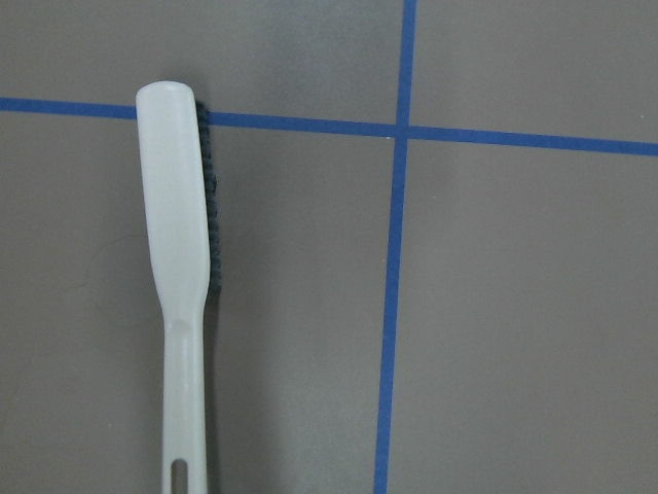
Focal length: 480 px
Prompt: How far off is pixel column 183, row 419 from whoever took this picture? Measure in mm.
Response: Maybe 284 mm.

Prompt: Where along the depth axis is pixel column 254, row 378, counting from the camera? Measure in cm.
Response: Roughly 35.7 cm from the viewpoint.

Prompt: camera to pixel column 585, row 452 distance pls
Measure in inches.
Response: Estimated at 14.3 in.

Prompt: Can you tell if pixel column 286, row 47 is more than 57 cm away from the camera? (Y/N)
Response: N

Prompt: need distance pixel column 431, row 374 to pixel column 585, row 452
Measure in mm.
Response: My estimate is 134 mm.

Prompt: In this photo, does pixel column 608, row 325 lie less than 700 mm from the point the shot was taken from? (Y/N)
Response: Y

